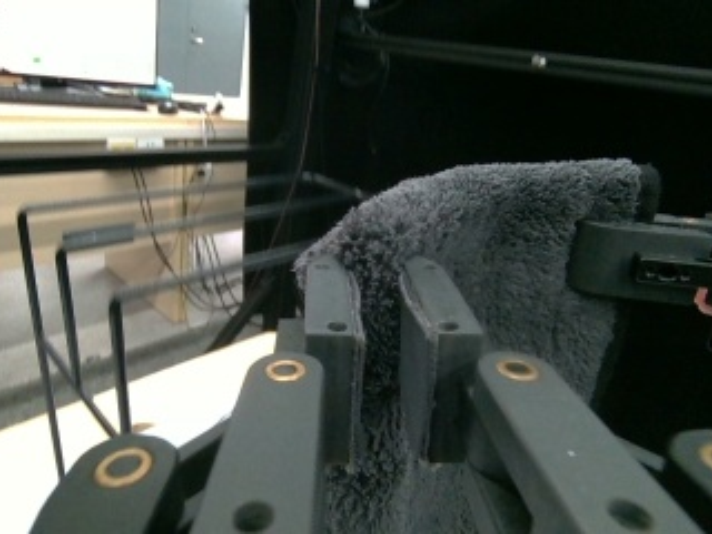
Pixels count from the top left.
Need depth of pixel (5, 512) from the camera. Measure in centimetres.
Roughly 35 cm.
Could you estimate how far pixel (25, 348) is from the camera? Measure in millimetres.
It's roughly 1430 mm from the lens.
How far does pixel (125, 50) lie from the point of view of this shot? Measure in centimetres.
The depth is 152 cm.
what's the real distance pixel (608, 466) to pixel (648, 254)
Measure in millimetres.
It's about 135 mm.
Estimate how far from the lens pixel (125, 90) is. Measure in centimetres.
That's 159 cm.
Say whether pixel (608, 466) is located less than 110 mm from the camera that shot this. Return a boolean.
True
